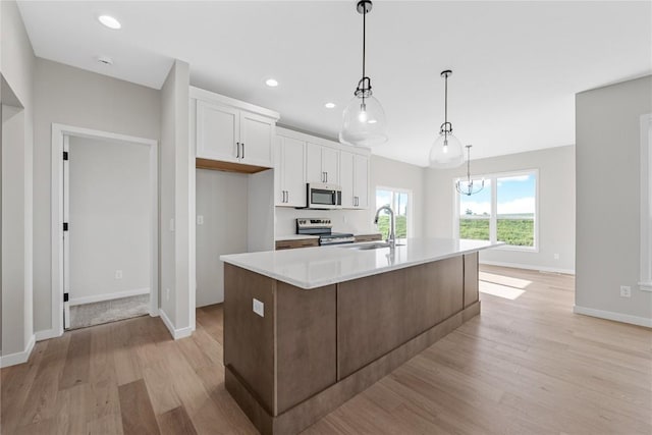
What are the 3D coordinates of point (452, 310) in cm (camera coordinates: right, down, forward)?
(132, 97, 295)

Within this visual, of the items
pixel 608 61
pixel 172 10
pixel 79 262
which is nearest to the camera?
pixel 172 10

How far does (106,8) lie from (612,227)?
17.0 ft

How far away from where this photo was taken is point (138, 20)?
2.18 m

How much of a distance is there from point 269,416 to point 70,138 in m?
4.31

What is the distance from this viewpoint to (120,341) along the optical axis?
2670 millimetres

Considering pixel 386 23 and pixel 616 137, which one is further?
pixel 616 137

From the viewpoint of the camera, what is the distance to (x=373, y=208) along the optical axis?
6375 mm

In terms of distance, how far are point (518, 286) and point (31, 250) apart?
6262 mm

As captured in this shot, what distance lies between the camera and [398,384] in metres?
1.99

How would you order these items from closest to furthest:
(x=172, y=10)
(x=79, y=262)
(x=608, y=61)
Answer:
1. (x=172, y=10)
2. (x=608, y=61)
3. (x=79, y=262)

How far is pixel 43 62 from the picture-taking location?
8.73 feet

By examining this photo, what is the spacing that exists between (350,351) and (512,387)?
3.78ft

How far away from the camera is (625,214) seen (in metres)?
3.08

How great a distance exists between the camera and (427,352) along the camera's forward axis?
244cm

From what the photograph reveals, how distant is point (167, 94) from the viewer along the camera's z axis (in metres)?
3.00

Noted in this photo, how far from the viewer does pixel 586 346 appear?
255 cm

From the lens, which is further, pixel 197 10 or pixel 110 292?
pixel 110 292

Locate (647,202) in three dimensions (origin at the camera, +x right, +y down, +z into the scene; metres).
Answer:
(3.37, -0.16, 2.97)

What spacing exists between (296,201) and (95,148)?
2869 mm

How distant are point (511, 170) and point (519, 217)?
1.07m

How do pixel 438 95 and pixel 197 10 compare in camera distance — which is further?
pixel 438 95

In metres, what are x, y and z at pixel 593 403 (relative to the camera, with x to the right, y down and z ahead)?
(1.67, 1.17, 1.77)
